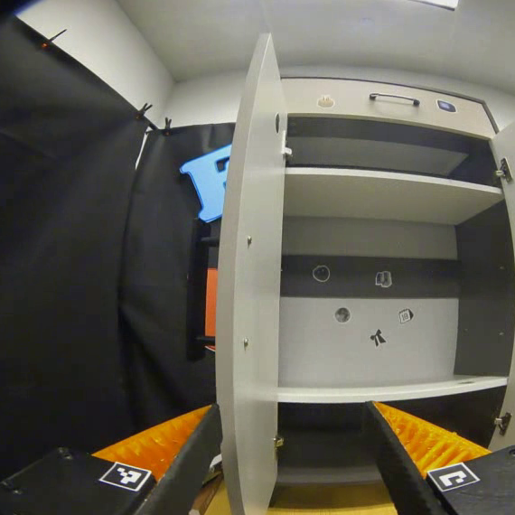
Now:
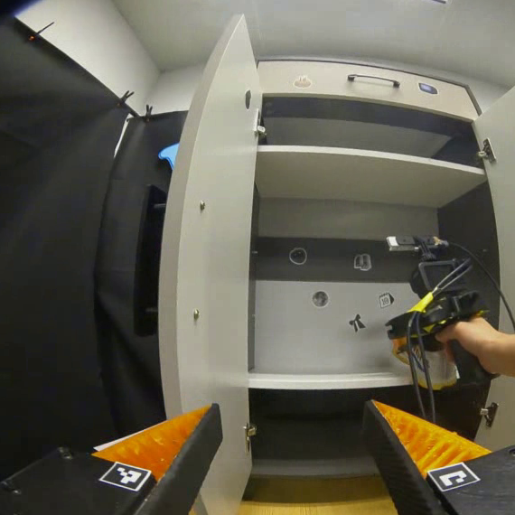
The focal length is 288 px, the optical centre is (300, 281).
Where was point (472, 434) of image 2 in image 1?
[486, 441]
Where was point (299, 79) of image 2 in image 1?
[322, 99]
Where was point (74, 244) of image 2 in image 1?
[97, 258]
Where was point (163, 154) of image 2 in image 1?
[185, 168]
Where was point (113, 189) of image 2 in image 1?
[135, 203]
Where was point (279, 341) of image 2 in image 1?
[305, 356]
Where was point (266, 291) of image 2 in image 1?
[292, 307]
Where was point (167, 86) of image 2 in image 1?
[183, 98]
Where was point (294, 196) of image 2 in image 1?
[317, 215]
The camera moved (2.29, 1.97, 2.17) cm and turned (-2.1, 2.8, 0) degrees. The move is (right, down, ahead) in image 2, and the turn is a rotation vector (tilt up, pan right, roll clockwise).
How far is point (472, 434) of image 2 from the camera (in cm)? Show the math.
Same point in image 1: (486, 441)
Lens distortion: too large to triangulate
Estimated depth ~ 45.1 cm
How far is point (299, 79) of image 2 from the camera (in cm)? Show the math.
Same point in image 1: (322, 99)
Lens distortion: too large to triangulate
Estimated depth ~ 44.9 cm
